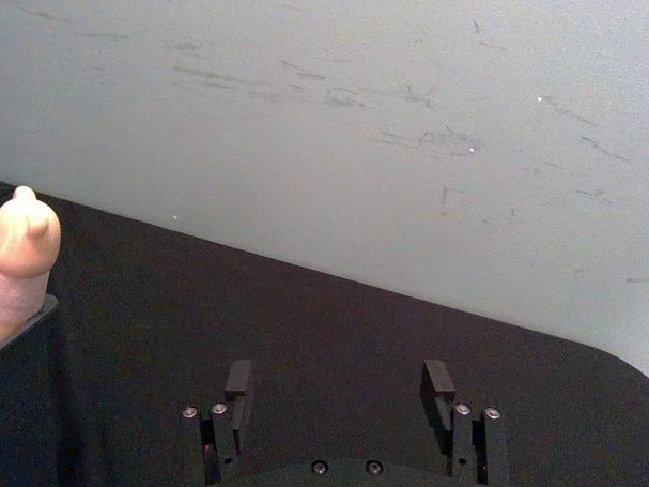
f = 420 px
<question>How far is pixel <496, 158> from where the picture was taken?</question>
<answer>35.5 centimeters or so.</answer>
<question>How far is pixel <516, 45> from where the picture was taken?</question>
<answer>31.7 centimeters or so.</answer>
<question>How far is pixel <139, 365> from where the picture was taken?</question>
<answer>27.4 centimeters or so.</answer>
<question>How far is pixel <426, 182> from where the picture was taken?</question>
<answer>37.3 centimeters or so.</answer>
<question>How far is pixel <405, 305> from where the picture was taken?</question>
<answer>39.4 centimeters or so.</answer>
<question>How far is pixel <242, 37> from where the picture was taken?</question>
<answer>34.6 centimeters or so.</answer>
